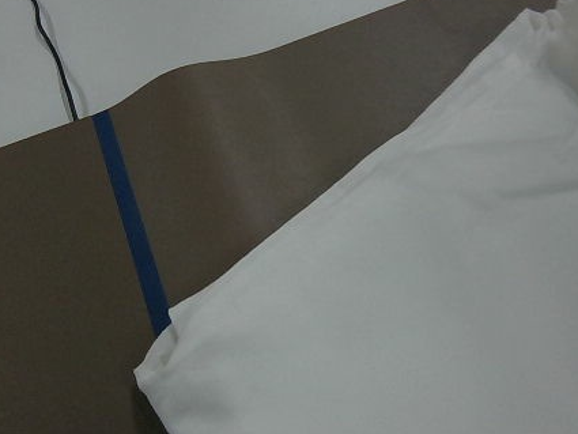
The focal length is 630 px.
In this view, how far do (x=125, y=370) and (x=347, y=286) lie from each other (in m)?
0.11

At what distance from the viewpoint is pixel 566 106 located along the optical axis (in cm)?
33.0

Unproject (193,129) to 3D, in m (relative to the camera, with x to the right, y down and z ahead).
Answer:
(-0.052, -0.047, 0.341)

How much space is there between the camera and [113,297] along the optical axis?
298 mm

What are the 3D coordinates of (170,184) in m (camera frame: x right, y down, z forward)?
(-0.062, -0.017, 0.326)

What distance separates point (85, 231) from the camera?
0.32 meters

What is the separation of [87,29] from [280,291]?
35.7cm

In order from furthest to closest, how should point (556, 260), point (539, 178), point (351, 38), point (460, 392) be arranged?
1. point (351, 38)
2. point (539, 178)
3. point (556, 260)
4. point (460, 392)

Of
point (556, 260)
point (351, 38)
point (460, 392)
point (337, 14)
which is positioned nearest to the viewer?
point (460, 392)

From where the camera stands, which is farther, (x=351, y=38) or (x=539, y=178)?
(x=351, y=38)

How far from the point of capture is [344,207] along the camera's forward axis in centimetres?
31.0

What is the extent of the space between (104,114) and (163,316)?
12.9cm

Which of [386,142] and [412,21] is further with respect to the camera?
[412,21]

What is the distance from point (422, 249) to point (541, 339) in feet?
0.20

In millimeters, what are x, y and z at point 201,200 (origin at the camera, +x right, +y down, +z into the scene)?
(-44, -8, 320)

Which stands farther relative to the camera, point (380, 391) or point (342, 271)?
point (342, 271)

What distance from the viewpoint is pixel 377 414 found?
264mm

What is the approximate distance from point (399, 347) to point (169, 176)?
0.14m

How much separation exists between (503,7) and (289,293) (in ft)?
0.69

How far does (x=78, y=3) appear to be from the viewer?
0.55 m

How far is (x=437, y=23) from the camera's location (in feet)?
1.20

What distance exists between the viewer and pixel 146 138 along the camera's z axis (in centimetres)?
34.1

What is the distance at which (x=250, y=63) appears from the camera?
0.36 meters
